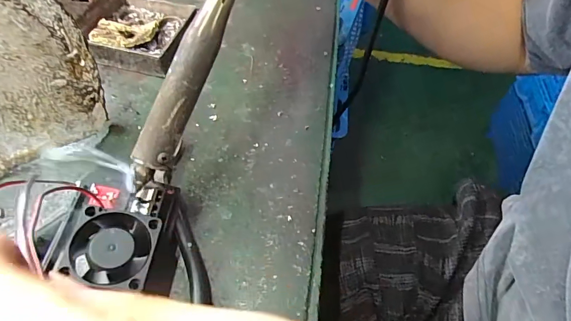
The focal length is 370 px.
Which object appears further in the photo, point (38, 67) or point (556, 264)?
point (556, 264)

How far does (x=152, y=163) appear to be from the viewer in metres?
0.20

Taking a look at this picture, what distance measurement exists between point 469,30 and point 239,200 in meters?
0.26

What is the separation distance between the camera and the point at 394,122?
1203 millimetres

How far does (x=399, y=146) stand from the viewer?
1.22 meters

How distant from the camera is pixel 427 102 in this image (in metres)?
1.18

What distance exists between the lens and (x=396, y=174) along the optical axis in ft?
4.03

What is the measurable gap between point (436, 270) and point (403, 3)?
0.24 meters

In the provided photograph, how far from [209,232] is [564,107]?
0.878ft

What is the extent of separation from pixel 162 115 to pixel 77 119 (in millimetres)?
98

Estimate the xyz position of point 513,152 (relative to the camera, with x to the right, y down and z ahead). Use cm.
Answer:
(66.6, -2.3, 108.9)

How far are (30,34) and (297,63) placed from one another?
0.20 m

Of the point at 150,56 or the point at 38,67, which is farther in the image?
the point at 150,56

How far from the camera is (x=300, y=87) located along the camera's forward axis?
316 mm

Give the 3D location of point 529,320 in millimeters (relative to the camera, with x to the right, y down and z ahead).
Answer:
(185, 122, 283)

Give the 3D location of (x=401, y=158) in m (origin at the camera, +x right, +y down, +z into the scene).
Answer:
(0.380, -0.006, 1.224)

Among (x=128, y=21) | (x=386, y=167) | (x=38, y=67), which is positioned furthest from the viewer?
(x=386, y=167)

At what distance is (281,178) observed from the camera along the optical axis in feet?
0.86

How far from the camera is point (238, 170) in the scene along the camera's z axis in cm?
26.6

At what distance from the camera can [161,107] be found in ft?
0.64

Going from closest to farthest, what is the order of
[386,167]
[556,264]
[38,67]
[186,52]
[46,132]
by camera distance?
[186,52], [38,67], [46,132], [556,264], [386,167]

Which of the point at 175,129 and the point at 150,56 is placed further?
the point at 150,56

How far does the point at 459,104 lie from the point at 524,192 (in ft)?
3.12
